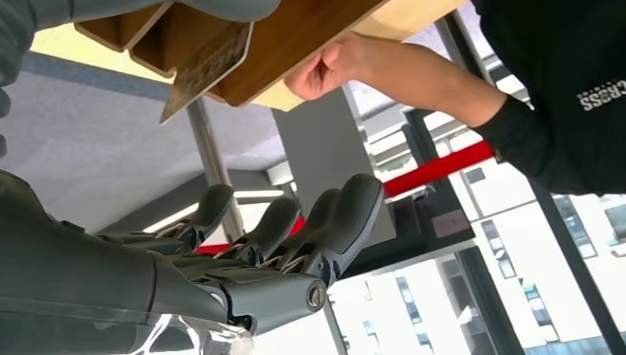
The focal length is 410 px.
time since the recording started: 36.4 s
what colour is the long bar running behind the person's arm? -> red
What is the true 3D distance from the spot at <426, 138> to the spot at <205, 69>? -> 3.47 m
Depth of the spot at <205, 69> from the viewer? -> 0.17 m
Depth estimate for the spot at <64, 118>, please. -> 1.80 m
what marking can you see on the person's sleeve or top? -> there's white lettering that reads "cross" with some dots by it.
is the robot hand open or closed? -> open
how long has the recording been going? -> 36.4 seconds
